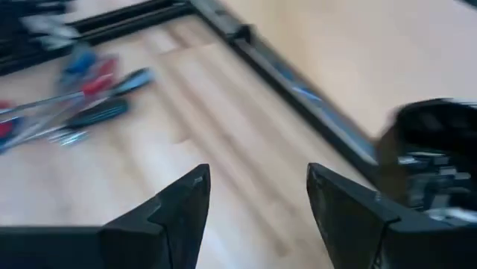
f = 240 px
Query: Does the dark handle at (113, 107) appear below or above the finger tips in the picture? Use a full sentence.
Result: In the picture, the dark handle at (113, 107) is above the finger tips.
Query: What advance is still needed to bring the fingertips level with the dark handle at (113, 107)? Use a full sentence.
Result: The dark handle at (113, 107) lies ahead of the gripper tips, along the gripper axis, by 314 millimeters.
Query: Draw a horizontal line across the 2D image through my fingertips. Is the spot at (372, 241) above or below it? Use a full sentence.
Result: In the 2D image, the spot at (372, 241) is below the fingertips.
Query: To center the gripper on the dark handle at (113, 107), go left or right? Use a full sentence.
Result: Relative to the gripper, the dark handle at (113, 107) is on the left.
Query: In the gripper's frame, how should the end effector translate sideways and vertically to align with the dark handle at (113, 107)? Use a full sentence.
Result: To line the gripper up with the dark handle at (113, 107) in its own frame, it should move 228 millimeters to the left and 52 millimeters down.
